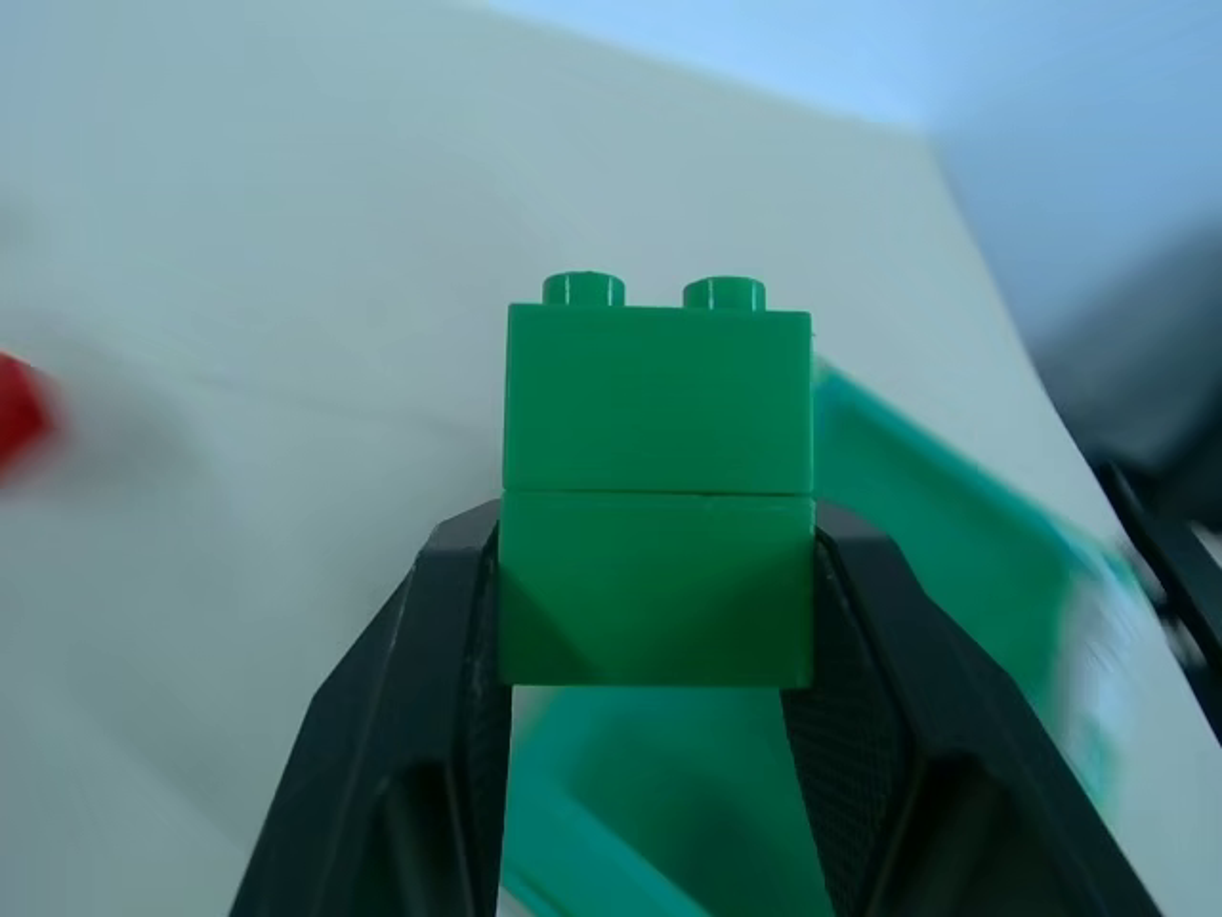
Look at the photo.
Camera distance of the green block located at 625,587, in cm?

8.0 centimetres.

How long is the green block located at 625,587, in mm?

My estimate is 33 millimetres.

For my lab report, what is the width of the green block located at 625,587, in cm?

2.0 centimetres

